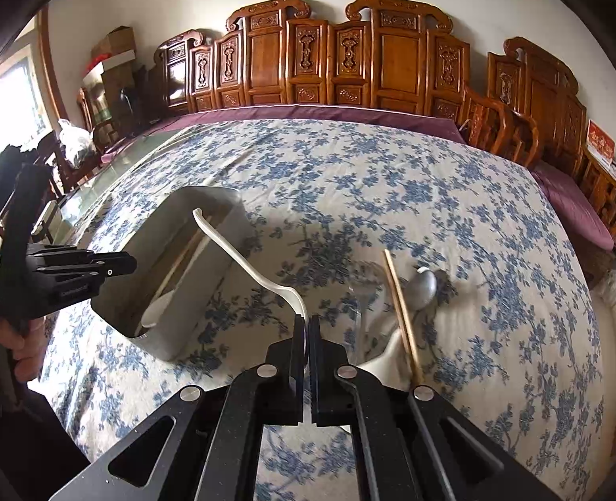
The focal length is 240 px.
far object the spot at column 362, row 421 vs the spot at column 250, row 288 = The spot at column 250, row 288.
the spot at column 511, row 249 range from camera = 26.3 centimetres.
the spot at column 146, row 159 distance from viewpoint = 56.0 centimetres.
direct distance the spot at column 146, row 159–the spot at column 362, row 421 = 76.7 centimetres.
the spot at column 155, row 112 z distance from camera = 141.0 centimetres.
